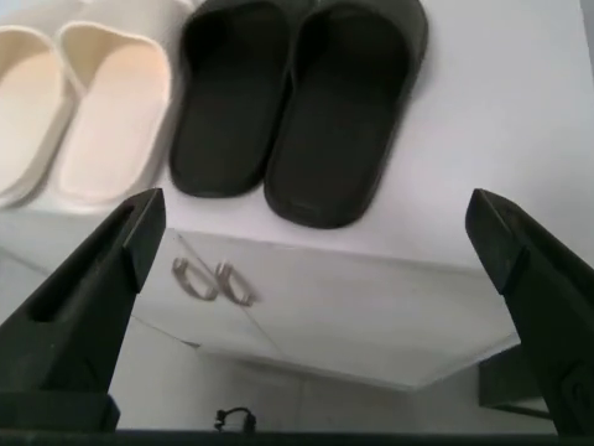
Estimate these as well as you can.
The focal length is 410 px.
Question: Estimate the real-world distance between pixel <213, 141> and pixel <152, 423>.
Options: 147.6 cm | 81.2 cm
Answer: 81.2 cm

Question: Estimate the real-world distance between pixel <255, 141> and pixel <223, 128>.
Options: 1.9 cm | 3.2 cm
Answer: 3.2 cm

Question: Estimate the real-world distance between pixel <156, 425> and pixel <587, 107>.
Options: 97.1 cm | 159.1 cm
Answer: 97.1 cm

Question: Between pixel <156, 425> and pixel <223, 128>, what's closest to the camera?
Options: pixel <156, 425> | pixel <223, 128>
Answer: pixel <223, 128>

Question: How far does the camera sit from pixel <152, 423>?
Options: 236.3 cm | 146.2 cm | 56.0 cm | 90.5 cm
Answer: 90.5 cm

